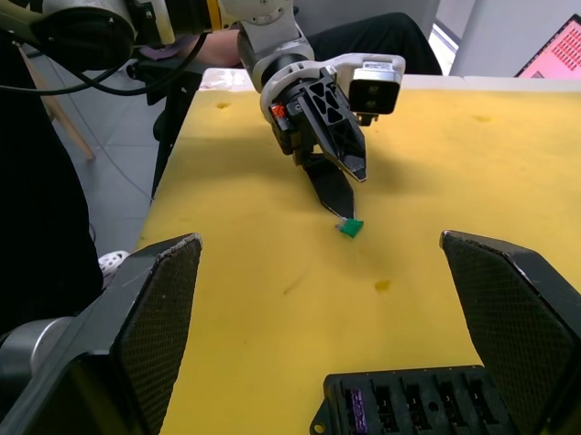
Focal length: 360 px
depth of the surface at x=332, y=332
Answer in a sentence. That's 9 in.
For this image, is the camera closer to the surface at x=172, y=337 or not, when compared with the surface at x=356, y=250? Yes
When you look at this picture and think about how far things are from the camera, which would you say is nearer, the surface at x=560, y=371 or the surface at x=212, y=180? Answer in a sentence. The surface at x=560, y=371 is in front.
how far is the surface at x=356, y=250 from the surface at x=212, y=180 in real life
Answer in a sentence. The distance is about 6 in.
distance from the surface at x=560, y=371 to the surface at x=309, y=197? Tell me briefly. About 10 in apart.
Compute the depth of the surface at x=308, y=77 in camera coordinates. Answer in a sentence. The depth is 11 in.
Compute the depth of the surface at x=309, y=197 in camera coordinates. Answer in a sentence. The surface at x=309, y=197 sits about 12 in away.
